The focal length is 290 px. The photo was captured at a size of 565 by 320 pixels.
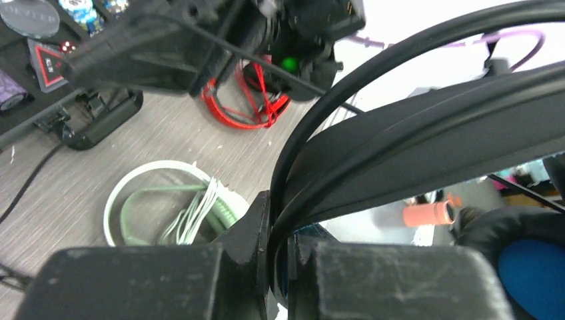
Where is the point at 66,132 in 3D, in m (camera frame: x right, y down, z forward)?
(-0.285, -0.039, 0.377)

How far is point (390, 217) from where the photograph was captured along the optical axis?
0.892 m

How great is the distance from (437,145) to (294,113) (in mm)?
654

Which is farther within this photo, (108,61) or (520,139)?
(108,61)

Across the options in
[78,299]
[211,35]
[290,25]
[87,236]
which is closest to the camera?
[78,299]

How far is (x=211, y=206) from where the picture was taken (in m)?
0.438

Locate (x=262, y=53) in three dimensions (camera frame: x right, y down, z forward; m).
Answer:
(-0.018, -0.099, 0.265)

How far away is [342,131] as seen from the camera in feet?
0.344

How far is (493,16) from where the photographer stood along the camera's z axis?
7.4cm

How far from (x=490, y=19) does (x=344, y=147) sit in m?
0.053

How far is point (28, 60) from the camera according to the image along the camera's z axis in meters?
0.359

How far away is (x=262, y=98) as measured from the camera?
64.5 cm

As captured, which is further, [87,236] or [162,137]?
[162,137]

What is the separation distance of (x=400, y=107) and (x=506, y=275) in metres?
0.137

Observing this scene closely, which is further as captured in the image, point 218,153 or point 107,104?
point 218,153

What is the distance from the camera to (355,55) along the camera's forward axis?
0.338 meters

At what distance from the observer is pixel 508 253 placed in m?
0.165

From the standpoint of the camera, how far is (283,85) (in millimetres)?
320

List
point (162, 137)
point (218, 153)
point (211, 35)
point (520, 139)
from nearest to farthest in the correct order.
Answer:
point (520, 139), point (211, 35), point (162, 137), point (218, 153)

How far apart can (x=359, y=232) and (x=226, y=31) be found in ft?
2.231

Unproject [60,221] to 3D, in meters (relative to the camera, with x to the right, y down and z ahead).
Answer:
(-0.294, 0.079, 0.378)

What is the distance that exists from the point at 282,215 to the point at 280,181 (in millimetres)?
24

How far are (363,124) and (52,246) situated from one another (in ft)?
1.434
